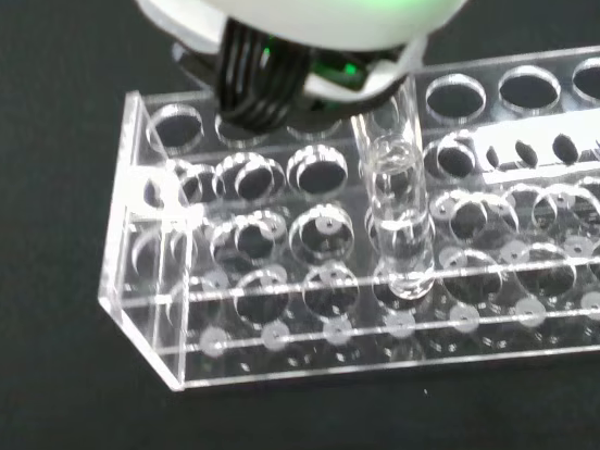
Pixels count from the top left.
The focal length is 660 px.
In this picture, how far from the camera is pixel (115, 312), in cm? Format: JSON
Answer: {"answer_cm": 19.3}
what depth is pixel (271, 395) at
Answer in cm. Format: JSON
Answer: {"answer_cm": 24.8}
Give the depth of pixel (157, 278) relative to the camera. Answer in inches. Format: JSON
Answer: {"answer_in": 8.7}
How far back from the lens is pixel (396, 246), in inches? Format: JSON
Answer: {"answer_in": 7.4}
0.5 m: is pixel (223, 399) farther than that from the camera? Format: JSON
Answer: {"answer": false}
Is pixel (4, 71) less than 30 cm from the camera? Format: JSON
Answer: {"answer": false}
